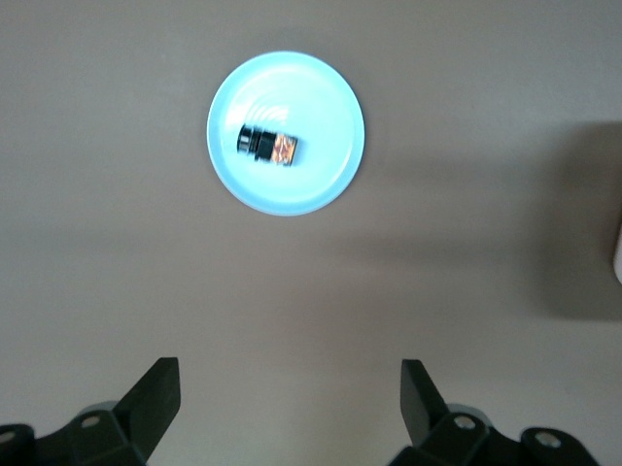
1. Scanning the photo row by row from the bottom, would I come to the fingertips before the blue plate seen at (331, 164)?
Yes.
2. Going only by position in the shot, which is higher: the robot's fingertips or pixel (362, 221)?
In the shot, pixel (362, 221) appears higher than the robot's fingertips.
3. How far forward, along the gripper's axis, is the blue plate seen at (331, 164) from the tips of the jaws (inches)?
The forward distance from the fingertips along the tool axis to the blue plate seen at (331, 164) is 11.9 inches.
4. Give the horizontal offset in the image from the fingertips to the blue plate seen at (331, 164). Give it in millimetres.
The arm's lateral step to align the jaws with the blue plate seen at (331, 164) is 31 millimetres to the right.
